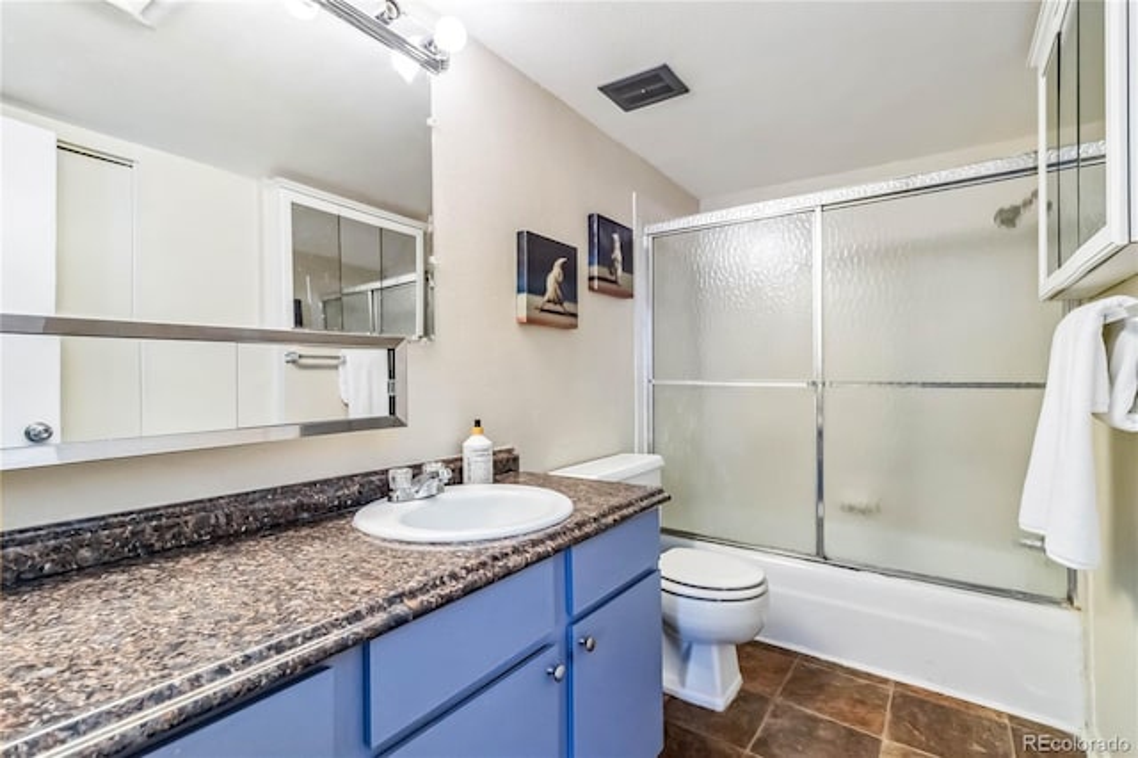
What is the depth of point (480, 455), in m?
1.525
